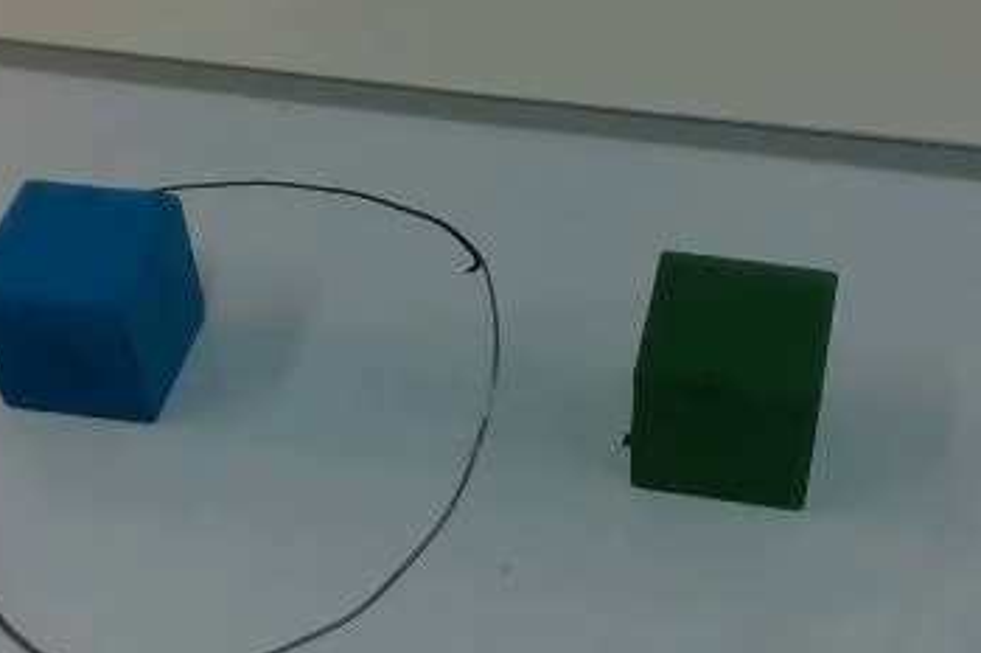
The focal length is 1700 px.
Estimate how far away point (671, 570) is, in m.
0.465
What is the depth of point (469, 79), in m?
0.622
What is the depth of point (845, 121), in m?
0.591
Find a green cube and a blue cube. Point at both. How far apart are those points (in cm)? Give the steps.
Green cube: at (730, 376), depth ≈ 44.5 cm
Blue cube: at (82, 295), depth ≈ 47.5 cm
Difference across the image ≈ 17.7 cm
Depth difference = 47.5 − 44.5 = 3.0 cm
Distance = √(difference across the image² + depth difference²) = √(17.7² + 3.0²) = 18.0 cm
